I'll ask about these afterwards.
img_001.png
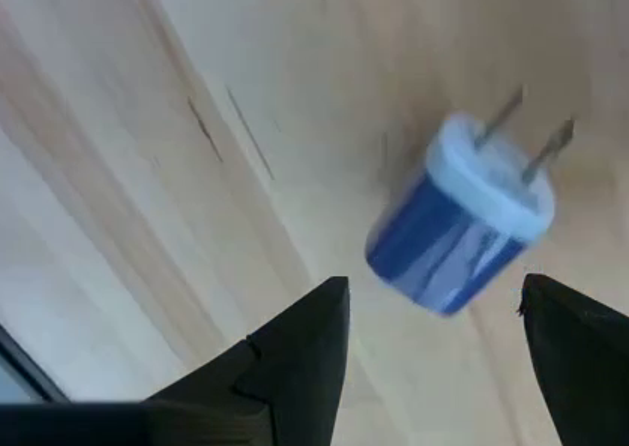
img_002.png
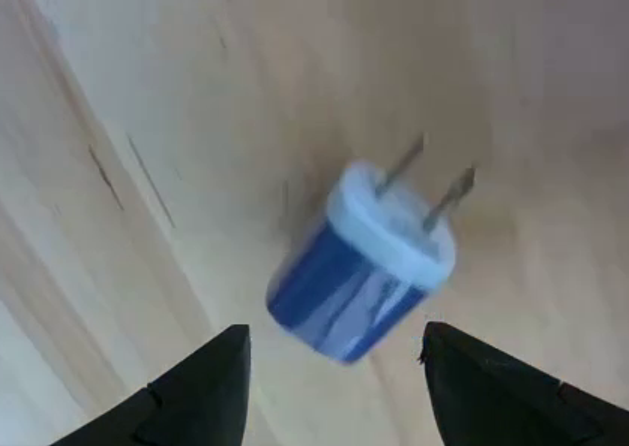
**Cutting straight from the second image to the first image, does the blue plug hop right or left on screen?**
right

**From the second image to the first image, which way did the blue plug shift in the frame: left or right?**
right

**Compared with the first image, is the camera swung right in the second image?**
yes

